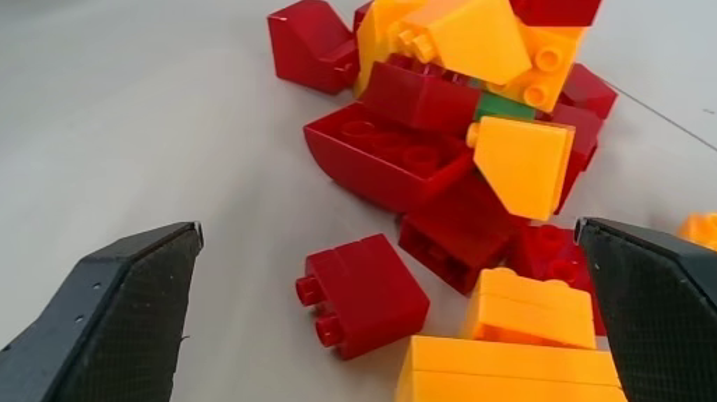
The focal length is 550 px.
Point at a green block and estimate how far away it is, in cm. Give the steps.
Pixel: (505, 105)
Edge pixels: (478, 106), (529, 106)
Size in the image = 529 - 478 = 51 px
True size: about 1.6 cm
Depth = focal length * true size / size in the image = 550 * 1.6 / 51 = 17.3 cm
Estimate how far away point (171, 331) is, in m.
0.09
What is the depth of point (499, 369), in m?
0.13
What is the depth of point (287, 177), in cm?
21.8
